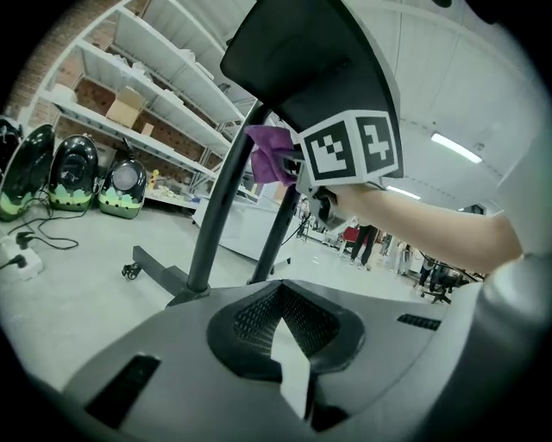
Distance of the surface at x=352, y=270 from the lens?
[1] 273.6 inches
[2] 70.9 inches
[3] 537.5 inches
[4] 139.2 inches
[2]
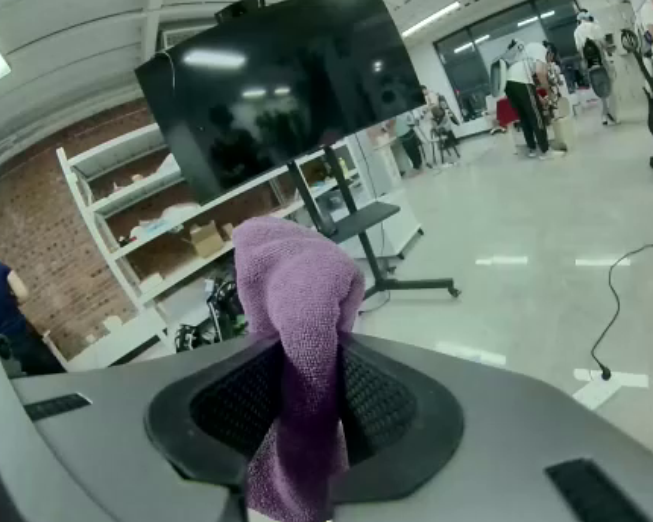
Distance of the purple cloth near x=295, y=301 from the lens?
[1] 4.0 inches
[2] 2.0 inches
[1]
